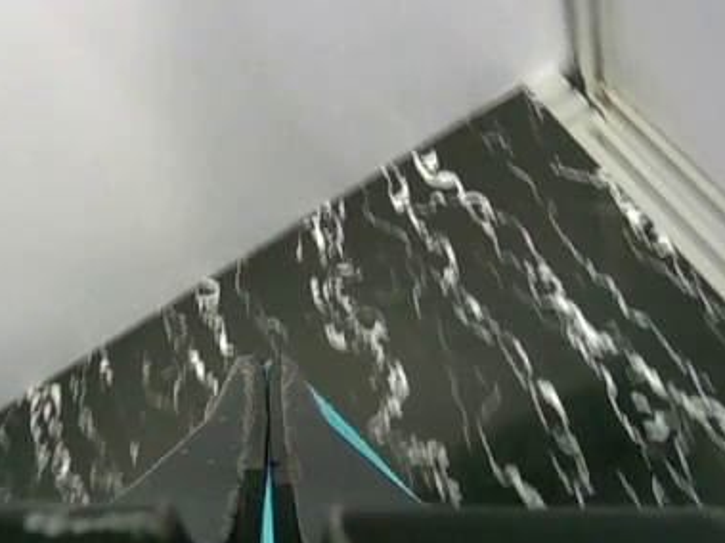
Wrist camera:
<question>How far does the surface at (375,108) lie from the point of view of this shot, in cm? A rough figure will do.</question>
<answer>70 cm.</answer>
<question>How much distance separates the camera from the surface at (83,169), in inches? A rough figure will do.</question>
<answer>23 in, roughly.</answer>
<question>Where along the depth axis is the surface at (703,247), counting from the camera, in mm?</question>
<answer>About 629 mm.</answer>
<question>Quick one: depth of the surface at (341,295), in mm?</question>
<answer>711 mm from the camera.</answer>
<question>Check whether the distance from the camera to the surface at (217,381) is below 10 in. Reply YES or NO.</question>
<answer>NO</answer>
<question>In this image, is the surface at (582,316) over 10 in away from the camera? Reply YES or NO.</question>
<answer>YES</answer>
